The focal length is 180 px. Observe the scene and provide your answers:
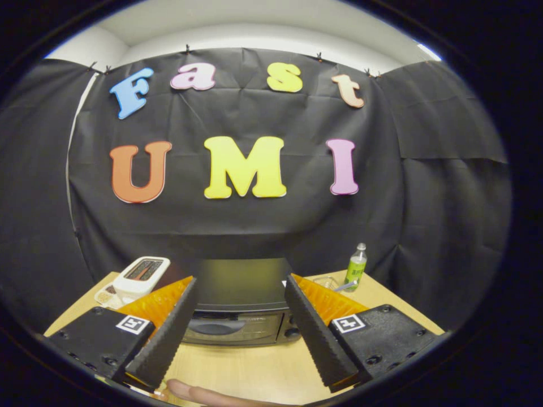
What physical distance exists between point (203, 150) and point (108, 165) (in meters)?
0.475

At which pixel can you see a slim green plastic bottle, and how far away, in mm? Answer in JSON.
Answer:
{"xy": [356, 267], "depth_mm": 529}

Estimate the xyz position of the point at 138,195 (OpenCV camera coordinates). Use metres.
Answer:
(-0.559, -0.044, 0.625)

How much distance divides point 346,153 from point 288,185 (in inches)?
14.06

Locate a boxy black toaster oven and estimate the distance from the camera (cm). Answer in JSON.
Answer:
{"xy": [239, 308], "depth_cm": 26.9}

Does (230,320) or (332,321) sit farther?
(230,320)

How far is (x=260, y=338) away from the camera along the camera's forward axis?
0.920 feet

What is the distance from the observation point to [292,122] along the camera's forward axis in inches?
31.45

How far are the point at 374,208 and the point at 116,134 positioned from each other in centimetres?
137.7

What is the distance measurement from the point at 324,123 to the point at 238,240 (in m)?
0.770

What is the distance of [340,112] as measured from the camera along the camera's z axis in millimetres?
831

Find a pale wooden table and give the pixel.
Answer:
(239, 373)

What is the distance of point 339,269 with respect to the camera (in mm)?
848

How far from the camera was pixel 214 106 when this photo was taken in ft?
2.307

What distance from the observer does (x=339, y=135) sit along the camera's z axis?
2.703 ft

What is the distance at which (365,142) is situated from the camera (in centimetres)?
83.6

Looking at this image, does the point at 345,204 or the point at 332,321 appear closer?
the point at 332,321

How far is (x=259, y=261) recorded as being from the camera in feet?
1.583

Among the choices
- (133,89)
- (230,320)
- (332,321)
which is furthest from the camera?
(133,89)

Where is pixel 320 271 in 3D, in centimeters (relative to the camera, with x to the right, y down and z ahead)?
(26.0, 38.4, 83.6)

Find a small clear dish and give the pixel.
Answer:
[327, 282]
